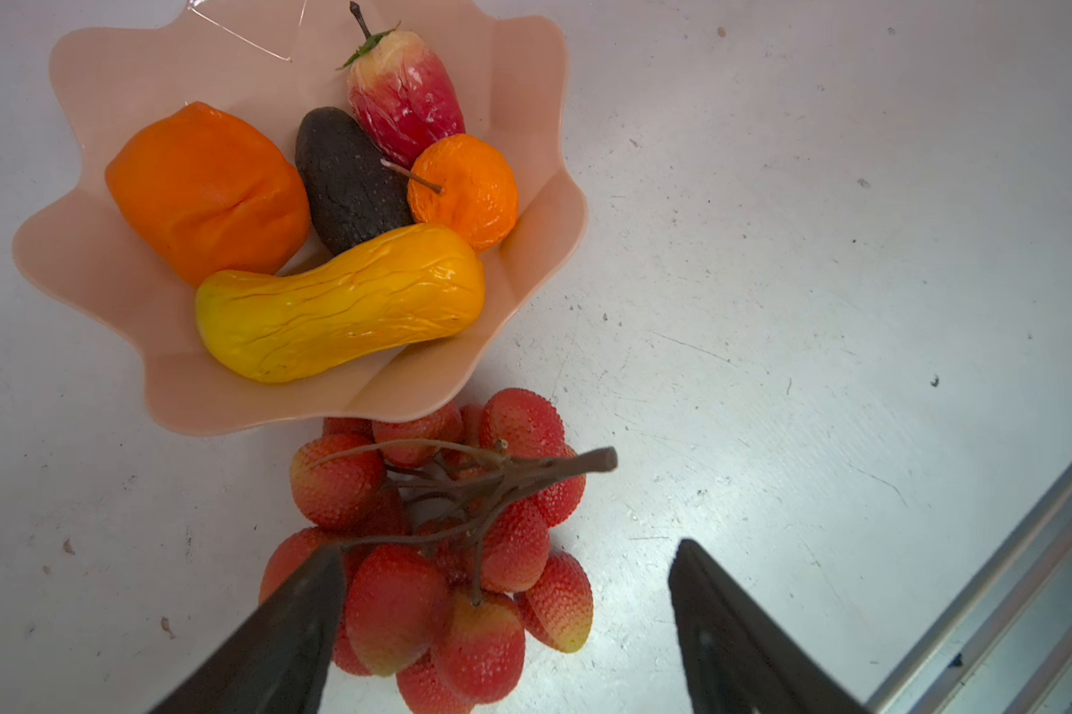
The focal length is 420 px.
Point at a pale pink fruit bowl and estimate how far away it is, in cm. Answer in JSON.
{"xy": [91, 62], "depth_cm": 20.2}
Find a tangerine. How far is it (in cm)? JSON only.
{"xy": [467, 191], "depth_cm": 19.4}
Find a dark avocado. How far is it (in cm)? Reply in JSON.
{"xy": [344, 178], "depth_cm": 20.2}
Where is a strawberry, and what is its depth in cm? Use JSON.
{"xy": [404, 100], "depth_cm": 21.2}
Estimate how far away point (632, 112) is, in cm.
28.0
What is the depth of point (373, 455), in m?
0.170
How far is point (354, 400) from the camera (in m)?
0.183
